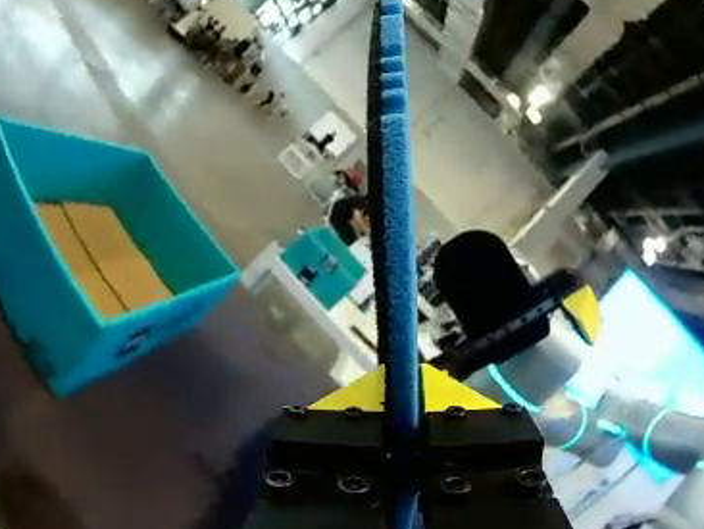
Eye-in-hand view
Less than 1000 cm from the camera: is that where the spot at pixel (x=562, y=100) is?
yes

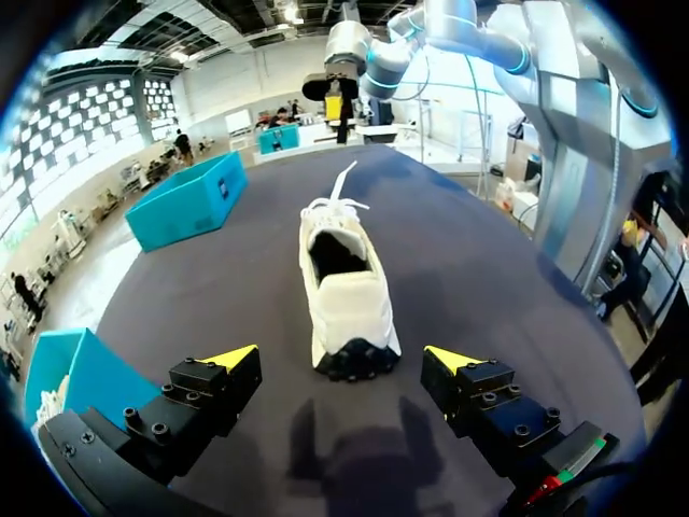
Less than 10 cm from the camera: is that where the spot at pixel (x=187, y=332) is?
no

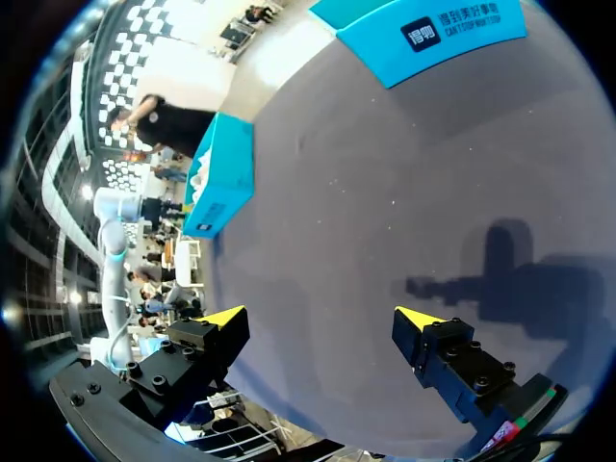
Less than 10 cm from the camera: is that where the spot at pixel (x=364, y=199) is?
no

